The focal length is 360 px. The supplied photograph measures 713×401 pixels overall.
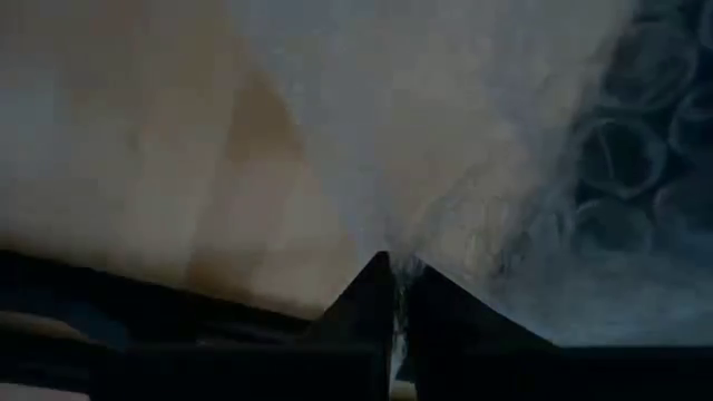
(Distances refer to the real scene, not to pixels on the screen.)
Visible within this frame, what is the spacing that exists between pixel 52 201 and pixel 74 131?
3.8 centimetres

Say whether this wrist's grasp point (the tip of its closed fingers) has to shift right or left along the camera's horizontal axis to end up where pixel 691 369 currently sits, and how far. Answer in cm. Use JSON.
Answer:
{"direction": "right", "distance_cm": 2.1}

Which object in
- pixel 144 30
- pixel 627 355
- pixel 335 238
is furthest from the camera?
pixel 335 238

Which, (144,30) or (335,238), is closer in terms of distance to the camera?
(144,30)

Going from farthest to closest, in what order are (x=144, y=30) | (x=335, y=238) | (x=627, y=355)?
(x=335, y=238), (x=144, y=30), (x=627, y=355)

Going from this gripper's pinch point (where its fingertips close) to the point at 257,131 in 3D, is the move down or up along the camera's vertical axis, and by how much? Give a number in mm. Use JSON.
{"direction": "up", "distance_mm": 58}

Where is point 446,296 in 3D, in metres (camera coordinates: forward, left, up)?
(0.074, -0.018, -0.019)

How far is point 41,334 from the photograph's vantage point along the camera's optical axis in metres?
0.183

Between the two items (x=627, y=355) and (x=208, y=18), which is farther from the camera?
(x=208, y=18)

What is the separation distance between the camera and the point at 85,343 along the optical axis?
187 mm

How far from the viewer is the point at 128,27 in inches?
6.52

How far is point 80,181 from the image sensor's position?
18.3cm

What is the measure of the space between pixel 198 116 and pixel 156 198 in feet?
0.167

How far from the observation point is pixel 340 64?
0.620 feet

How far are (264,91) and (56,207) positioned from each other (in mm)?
123

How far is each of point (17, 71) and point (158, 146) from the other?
6.4 cm

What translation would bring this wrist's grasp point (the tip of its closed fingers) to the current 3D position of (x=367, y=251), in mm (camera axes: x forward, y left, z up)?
(120, 5, -11)

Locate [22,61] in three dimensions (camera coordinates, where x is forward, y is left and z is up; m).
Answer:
(0.162, 0.152, 0.064)

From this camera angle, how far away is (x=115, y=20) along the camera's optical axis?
0.163 metres

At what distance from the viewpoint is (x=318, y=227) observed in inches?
8.61

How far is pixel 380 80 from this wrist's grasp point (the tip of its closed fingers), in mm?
122

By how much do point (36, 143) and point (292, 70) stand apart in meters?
0.129

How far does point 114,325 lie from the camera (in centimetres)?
18.7

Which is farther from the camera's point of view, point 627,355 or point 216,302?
point 216,302

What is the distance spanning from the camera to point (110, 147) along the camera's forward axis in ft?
0.595

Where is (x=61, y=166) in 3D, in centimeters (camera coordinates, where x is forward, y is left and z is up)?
(17.9, 14.9, 1.9)

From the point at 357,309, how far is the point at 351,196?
0.150 m
